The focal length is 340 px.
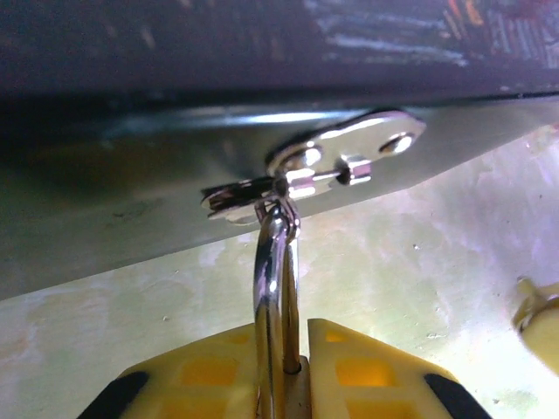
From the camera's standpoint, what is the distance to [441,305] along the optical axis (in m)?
0.190

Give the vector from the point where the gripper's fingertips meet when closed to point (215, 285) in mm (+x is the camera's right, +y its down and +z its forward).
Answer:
(-25, -1, 33)

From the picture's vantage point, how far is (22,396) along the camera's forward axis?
95 millimetres

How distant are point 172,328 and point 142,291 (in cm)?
1.6

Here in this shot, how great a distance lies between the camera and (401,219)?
0.613 ft

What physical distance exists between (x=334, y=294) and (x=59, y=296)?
10.6 centimetres

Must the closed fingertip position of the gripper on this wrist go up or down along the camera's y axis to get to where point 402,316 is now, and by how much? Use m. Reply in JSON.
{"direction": "down", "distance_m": 0.025}

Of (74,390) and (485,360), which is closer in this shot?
(74,390)

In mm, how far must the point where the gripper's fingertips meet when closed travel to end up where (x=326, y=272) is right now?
63

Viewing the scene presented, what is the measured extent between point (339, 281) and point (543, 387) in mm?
183

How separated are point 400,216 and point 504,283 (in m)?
0.103

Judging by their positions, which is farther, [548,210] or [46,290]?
[548,210]

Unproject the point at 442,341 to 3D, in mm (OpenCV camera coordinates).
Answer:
(88, 72, 185)

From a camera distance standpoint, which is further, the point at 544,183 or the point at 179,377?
the point at 544,183

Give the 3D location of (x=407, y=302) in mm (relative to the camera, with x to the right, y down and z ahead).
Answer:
(66, 48, 177)

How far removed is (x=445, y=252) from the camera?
201mm

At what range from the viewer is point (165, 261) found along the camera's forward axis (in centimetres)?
12.1

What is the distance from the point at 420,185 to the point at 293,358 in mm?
159

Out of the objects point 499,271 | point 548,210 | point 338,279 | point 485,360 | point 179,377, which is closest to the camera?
point 179,377

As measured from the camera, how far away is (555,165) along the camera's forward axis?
302mm

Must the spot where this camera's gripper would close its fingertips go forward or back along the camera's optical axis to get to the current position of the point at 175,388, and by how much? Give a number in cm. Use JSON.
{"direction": "back", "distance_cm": 3.5}

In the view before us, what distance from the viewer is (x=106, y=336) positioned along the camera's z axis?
10.7 centimetres

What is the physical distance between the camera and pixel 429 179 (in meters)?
0.207

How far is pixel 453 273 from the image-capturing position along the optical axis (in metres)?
0.201

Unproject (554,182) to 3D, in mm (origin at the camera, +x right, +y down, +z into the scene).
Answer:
(238, -23, 294)

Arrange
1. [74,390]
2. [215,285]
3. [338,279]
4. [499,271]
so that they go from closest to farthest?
[74,390] → [215,285] → [338,279] → [499,271]

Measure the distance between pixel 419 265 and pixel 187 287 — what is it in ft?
0.417
